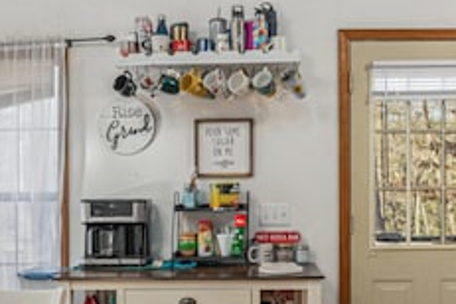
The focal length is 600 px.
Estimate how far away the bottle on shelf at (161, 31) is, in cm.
303.3
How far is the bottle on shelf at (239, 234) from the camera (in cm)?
302.7
